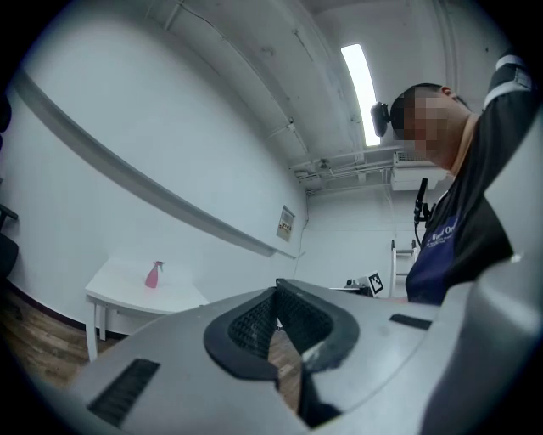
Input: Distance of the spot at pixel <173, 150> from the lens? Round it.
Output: Somewhere near 86 centimeters.
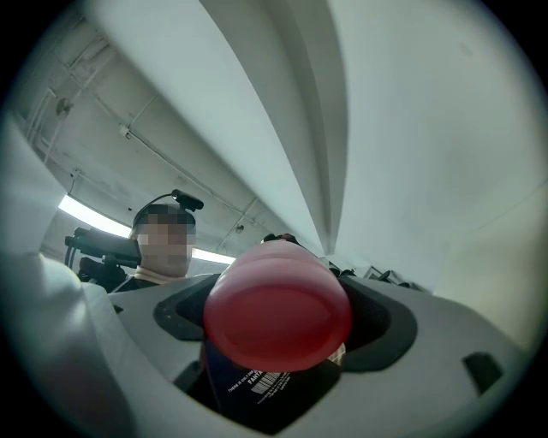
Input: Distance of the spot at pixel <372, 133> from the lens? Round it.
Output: Somewhere near 29 centimeters.
